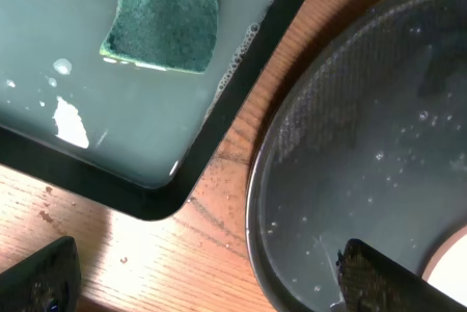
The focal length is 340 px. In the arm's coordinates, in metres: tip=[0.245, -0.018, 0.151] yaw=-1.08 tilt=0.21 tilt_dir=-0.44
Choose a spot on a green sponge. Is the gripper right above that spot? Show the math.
Green sponge: at (161, 6)
Going straight down, the gripper lands at: (172, 114)
Offset right in the image ~ -0.006 m
Offset up in the image ~ 0.072 m
Image right, in the arm's axes = (cos(yaw), sin(yaw)) = (cos(-1.08), sin(-1.08)) = (0.471, -0.882)
Image up, in the arm's axes = (-sin(yaw), cos(yaw)) = (0.882, 0.471)
Move = offset right * image right + offset up * image up = -0.006 * (0.471, -0.882) + 0.072 * (0.882, 0.471) = (0.061, 0.039) m
Target = tip + move = (0.245, -0.018) + (0.061, 0.039) = (0.306, 0.021) m
Distance to move = sqrt(0.061**2 + 0.039**2) = 0.072 m
Lined up (within 0.02 m)? 0.072 >= 0.02, so no
